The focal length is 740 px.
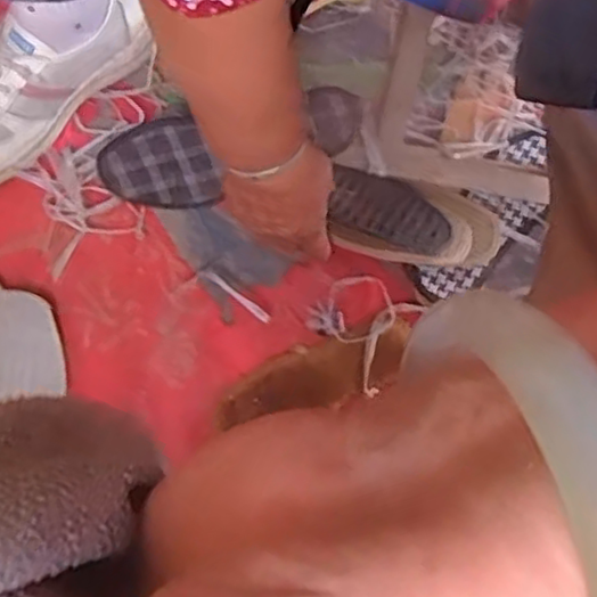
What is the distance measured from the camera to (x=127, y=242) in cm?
62.8

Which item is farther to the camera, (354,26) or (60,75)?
(354,26)

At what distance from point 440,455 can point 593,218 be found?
0.660ft

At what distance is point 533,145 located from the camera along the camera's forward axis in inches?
26.92

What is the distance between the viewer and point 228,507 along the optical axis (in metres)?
0.118

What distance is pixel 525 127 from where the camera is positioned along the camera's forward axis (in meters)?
0.692

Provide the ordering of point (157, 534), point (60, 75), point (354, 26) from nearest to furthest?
point (157, 534) < point (60, 75) < point (354, 26)

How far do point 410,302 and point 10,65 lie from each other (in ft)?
1.239

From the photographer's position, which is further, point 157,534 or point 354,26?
point 354,26

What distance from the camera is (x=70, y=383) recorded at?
594mm

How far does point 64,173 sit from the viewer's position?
615 mm

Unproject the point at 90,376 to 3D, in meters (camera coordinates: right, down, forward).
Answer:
(-0.166, 0.059, 0.600)

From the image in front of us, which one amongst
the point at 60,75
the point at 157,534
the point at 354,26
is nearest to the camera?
the point at 157,534

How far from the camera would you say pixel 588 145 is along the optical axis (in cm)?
30.8

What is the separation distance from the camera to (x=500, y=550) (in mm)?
98

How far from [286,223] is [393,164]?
0.465 ft

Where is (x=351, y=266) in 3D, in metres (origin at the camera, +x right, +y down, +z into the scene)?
(0.045, -0.031, 0.638)

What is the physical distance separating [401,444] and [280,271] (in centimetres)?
52.3

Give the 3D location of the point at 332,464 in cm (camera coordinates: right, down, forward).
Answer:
(0.5, 2.4, 11.5)

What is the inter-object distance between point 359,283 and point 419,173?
111mm

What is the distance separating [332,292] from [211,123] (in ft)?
0.756

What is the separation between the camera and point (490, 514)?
0.102 metres

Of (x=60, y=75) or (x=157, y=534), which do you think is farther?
(x=60, y=75)
